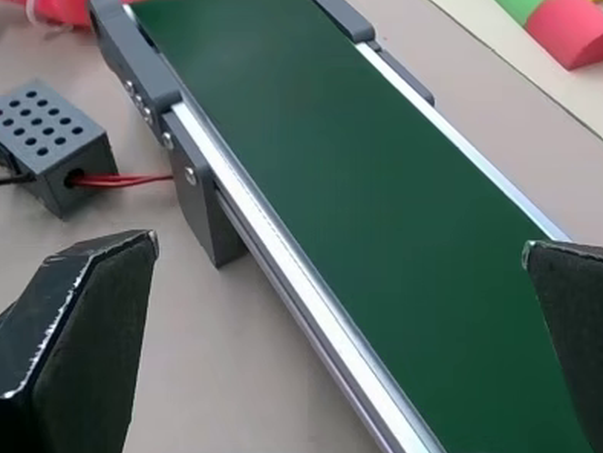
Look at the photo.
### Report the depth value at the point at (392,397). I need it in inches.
6.8

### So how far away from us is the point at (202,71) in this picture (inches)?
10.4

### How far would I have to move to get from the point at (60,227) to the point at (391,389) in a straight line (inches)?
7.3

